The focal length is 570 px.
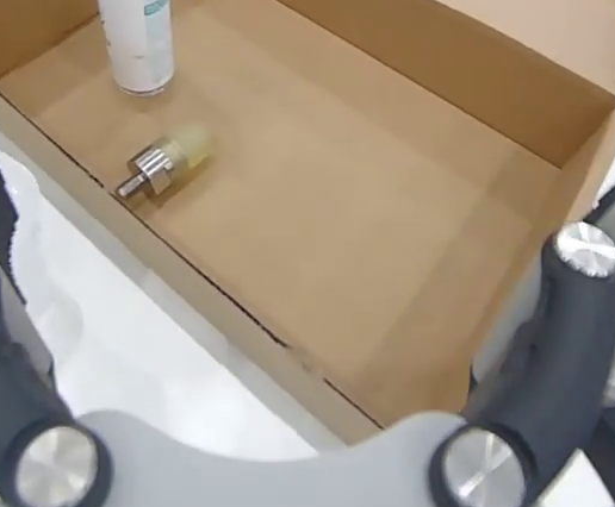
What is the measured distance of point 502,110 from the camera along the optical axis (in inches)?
13.76

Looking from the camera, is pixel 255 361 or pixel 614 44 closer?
pixel 255 361

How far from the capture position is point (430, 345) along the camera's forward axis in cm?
30.2

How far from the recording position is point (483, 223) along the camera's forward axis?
0.334 metres

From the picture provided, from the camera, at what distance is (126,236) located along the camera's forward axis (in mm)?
282

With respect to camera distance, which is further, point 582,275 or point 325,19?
point 325,19

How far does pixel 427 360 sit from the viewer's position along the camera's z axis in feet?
0.982

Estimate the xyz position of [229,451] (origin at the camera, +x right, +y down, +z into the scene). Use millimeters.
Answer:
(-34, 82, 274)

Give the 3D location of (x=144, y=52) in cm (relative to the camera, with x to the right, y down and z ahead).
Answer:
(-9.6, -11.3, 31.2)

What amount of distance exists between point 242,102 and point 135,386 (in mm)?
170

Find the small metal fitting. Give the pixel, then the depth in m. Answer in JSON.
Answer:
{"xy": [166, 163], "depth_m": 0.308}

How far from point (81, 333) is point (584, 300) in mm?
252

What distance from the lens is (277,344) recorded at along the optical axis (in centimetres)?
23.7

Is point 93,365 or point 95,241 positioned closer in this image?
point 93,365

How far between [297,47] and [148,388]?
230mm

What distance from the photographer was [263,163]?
0.336 metres

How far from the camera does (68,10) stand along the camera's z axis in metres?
0.344

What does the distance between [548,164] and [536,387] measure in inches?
12.25
